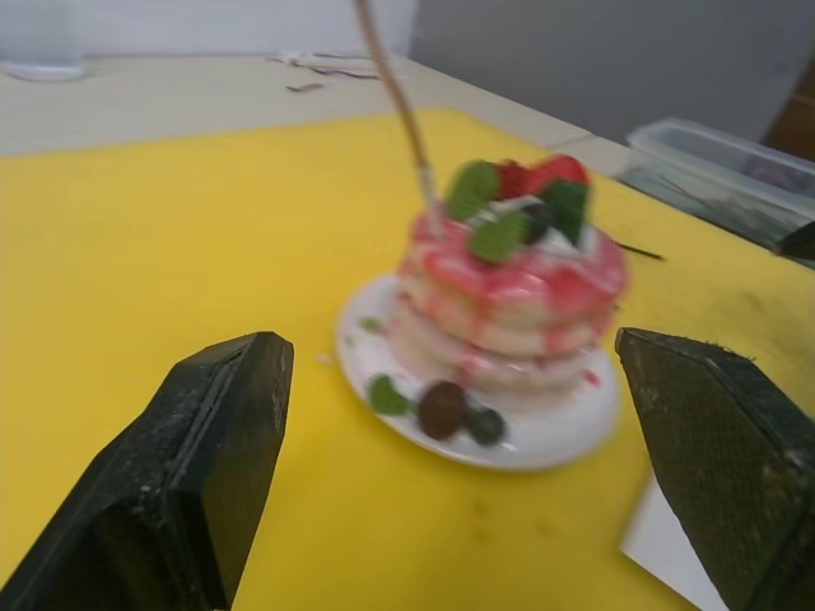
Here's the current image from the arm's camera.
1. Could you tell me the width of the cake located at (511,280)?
2.9 in
